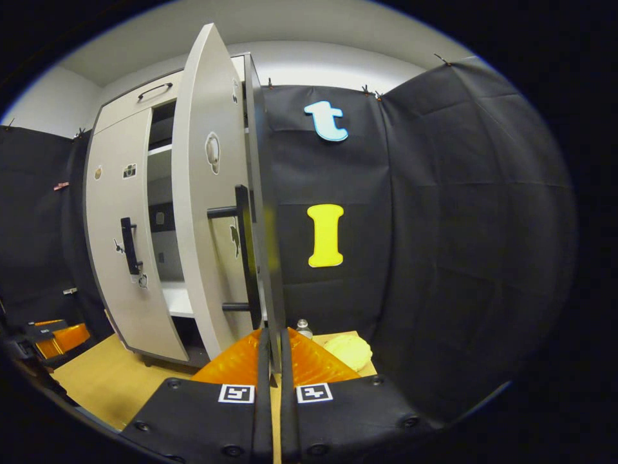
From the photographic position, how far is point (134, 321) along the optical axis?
345 millimetres

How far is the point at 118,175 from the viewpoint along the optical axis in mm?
309

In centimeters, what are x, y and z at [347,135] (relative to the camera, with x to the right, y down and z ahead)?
(21.1, -53.2, 90.3)

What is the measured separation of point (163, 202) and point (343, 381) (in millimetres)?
795

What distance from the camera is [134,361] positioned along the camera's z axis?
414 millimetres

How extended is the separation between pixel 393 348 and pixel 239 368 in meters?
1.178

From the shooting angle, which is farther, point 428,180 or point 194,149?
point 428,180

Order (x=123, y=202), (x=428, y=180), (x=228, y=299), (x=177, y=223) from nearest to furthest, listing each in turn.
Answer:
(x=177, y=223) < (x=228, y=299) < (x=123, y=202) < (x=428, y=180)

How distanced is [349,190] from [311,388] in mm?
875

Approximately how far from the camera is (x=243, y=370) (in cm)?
7.5

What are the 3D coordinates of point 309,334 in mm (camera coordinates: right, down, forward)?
(16, 353, 558)

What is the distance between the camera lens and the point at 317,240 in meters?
0.832

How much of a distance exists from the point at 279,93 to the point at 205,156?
1031 mm

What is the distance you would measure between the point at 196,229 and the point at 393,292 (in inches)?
40.21

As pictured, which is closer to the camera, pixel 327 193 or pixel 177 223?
pixel 177 223

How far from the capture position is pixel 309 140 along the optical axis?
86.2cm

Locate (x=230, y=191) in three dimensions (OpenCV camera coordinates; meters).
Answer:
(-0.098, -0.060, 0.244)

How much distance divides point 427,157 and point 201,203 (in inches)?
37.31

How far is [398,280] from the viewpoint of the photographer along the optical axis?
925 millimetres

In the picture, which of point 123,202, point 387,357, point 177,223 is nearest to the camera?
point 177,223

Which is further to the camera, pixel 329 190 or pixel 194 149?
pixel 329 190

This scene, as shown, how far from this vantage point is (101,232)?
0.300 metres

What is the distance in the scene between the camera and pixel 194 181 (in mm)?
137
